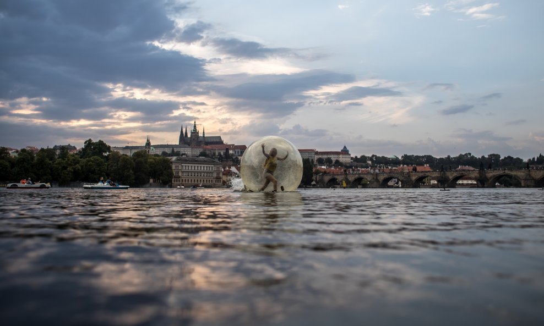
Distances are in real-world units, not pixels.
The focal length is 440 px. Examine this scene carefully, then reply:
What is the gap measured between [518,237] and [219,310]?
5.54 meters

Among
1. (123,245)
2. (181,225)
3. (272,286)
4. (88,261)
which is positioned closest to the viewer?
(272,286)

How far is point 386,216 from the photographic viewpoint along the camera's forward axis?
10867mm

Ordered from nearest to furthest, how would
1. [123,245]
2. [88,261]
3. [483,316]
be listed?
[483,316] → [88,261] → [123,245]

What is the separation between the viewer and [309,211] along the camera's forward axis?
12.4 meters

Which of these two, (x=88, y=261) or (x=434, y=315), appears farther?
(x=88, y=261)

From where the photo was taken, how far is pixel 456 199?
24.2 m

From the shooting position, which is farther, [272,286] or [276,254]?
[276,254]

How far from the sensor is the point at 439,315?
2752mm

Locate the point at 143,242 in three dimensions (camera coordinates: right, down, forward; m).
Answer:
(-1.70, 1.05, 5.87)

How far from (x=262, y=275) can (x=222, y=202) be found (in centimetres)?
1434

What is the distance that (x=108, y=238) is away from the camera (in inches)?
246

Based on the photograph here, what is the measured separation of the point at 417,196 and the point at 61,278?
98.1 feet

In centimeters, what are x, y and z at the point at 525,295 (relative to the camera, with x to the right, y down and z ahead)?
(184, 96, 321)

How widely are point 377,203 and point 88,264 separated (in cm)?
1550

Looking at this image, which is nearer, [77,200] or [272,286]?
[272,286]

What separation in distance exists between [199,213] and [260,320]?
922 centimetres

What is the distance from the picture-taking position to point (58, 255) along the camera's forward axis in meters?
4.79

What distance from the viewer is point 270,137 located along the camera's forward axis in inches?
1184

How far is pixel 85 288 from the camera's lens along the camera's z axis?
336cm

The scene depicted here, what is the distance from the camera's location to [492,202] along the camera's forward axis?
2003cm

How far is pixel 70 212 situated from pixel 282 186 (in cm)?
1907

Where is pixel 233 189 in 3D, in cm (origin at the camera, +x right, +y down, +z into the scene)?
(-406, 276, 4619)
